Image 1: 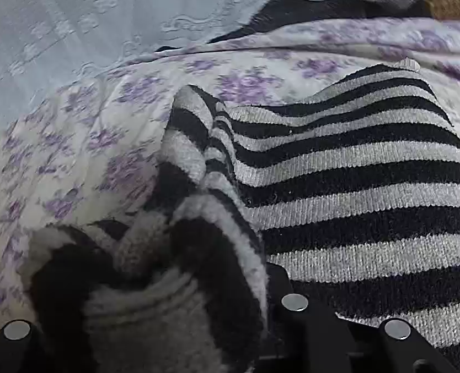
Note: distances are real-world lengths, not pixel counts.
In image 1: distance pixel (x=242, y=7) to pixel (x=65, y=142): 14.1 in.
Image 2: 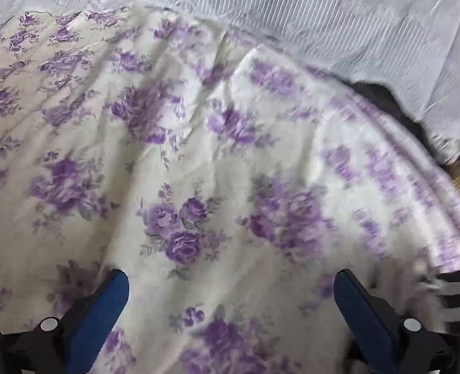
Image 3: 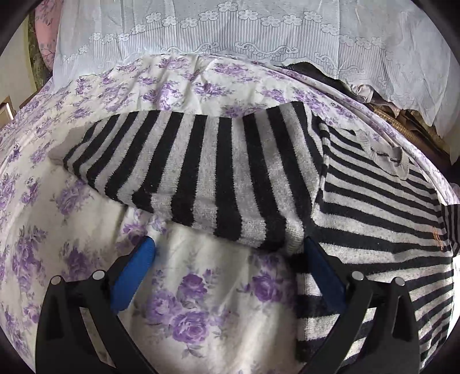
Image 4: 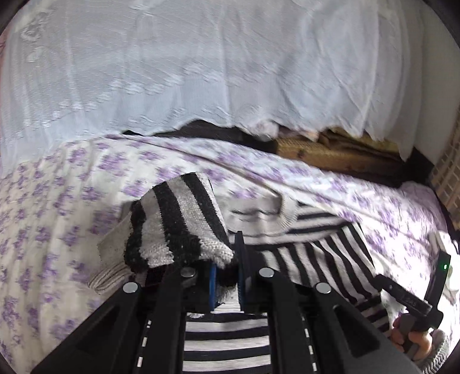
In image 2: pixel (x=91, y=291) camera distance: 4.0 in.
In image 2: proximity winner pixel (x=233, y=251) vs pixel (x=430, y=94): Pixel (x=233, y=251).
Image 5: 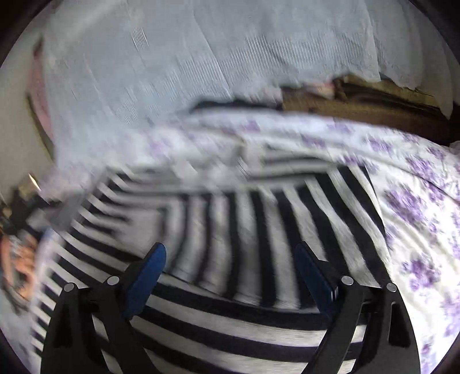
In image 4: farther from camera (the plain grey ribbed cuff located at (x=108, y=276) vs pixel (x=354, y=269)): Pixel (x=354, y=269).
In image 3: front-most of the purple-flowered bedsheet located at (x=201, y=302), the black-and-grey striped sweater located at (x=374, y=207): The purple-flowered bedsheet.
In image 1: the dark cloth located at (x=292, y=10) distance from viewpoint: 19.8 in.
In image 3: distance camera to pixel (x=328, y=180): 6.0 in.
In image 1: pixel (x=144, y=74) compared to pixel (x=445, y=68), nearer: Pixel (x=445, y=68).
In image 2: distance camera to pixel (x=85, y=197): 5.1 in.
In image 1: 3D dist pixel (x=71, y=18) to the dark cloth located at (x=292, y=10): 16.5 in.
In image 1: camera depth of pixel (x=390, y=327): 2.9 in.
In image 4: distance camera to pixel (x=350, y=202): 13.6 in.
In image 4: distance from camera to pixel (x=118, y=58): 13.8 in.
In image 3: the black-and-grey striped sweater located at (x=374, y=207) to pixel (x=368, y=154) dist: 5.1 in.
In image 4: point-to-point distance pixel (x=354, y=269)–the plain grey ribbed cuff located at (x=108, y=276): 13.2 in.
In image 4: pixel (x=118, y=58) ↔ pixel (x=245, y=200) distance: 20.2 in.
